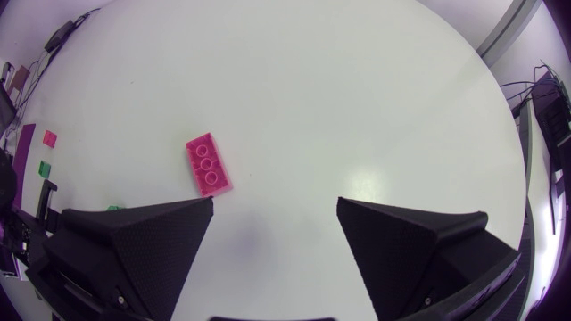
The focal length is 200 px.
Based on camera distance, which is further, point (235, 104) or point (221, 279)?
point (235, 104)

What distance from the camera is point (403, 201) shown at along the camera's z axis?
8.01 inches

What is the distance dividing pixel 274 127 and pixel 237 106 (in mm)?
54

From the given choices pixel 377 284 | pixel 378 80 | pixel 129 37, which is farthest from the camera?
pixel 129 37

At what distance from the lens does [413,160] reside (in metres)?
0.220

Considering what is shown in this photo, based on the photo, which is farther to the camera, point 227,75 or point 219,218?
point 227,75

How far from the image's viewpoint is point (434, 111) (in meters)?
0.245

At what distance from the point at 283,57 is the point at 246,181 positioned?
180 millimetres

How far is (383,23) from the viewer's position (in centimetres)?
31.0

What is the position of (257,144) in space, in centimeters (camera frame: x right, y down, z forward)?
(-2.3, -0.6, 22.8)

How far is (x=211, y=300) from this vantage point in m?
0.171

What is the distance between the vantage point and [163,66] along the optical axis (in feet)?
0.899

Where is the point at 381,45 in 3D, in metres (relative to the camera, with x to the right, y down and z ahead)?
(0.179, -0.181, 0.285)

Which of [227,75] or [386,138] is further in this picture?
[227,75]

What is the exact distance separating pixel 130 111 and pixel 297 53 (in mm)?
269

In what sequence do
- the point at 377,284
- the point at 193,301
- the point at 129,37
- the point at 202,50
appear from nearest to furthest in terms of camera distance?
the point at 377,284 → the point at 193,301 → the point at 202,50 → the point at 129,37

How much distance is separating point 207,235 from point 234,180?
0.069 metres

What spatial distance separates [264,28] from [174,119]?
0.670 feet

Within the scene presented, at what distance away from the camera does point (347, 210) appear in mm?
99

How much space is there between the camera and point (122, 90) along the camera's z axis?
26.3cm

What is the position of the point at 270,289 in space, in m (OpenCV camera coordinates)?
(-0.008, 0.146, 0.177)

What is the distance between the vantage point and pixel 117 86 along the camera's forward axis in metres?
0.268

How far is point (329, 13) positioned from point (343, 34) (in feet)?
0.215
